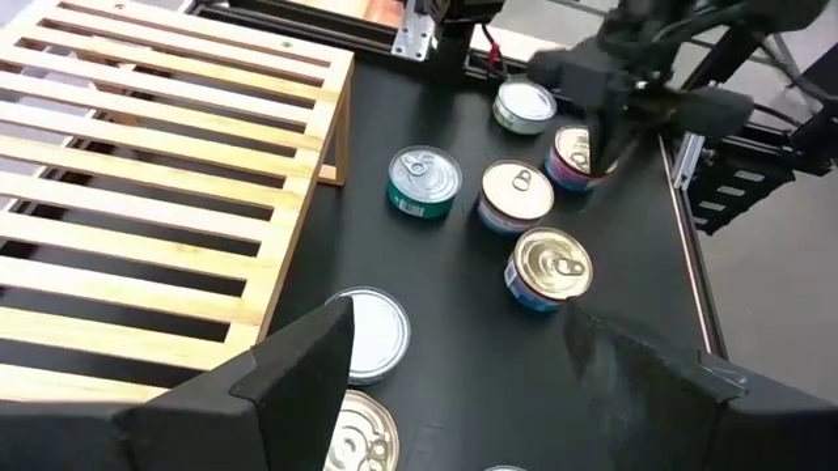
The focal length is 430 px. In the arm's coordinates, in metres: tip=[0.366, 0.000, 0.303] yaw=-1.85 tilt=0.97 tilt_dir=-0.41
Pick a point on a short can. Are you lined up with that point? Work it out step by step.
Short can: at (516, 190)
Going straight down, the gripper lands at: (375, 458)
Offset right in the picture: about 0.146 m
Offset up in the picture: about 0.282 m
Picture right, in the arm's axes = (cos(yaw), sin(yaw)) = (cos(-1.85), sin(-1.85)) = (-0.276, -0.961)
Picture up, in the arm's axes = (-sin(yaw), cos(yaw)) = (0.961, -0.276)
Move = offset right * picture right + offset up * picture up = 0.146 * (-0.276, -0.961) + 0.282 * (0.961, -0.276) = (0.231, -0.218) m
Goal = tip + move = (0.366, 0.000) + (0.231, -0.218) = (0.597, -0.218) m
Distance to move = sqrt(0.231^2 + (-0.218)^2) = 0.318 m
Lined up (within 0.02 m)? 0.318 >= 0.02, so no
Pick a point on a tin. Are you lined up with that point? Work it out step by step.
Tin: at (426, 174)
Going straight down, the gripper lands at: (375, 458)
Offset right in the picture: about 0.041 m
Offset up in the picture: about 0.296 m
Picture right, in the arm's axes = (cos(yaw), sin(yaw)) = (cos(-1.85), sin(-1.85)) = (-0.276, -0.961)
Picture up, in the arm's axes = (-sin(yaw), cos(yaw)) = (0.961, -0.276)
Move = offset right * picture right + offset up * picture up = 0.041 * (-0.276, -0.961) + 0.296 * (0.961, -0.276) = (0.273, -0.121) m
Goal = tip + move = (0.366, 0.000) + (0.273, -0.121) = (0.639, -0.121) m
Distance to move = sqrt(0.273^2 + (-0.121)^2) = 0.299 m
Lined up (within 0.02 m)? 0.299 >= 0.02, so no
